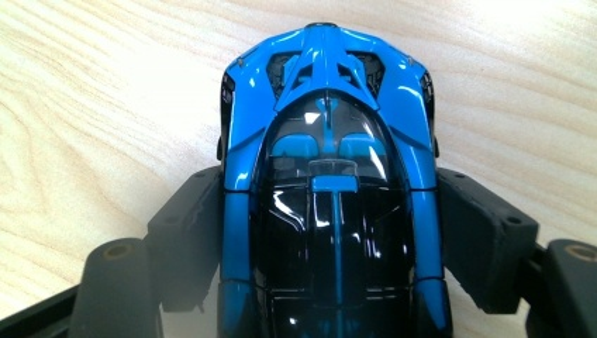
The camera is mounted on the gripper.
1. What's the range from the camera to pixel [304, 310]? Roughly is fine.
Close to 71 millimeters.
2. How far from the camera would you say pixel [542, 85] is? Roughly is fine.
120 millimeters, roughly.
3. how far away is pixel [544, 145] from the camera in this shot
Roughly is fine.
Estimated at 114 millimeters.
4. Say the depth of pixel [469, 75]. Roughly is fine.
That's 121 millimeters.
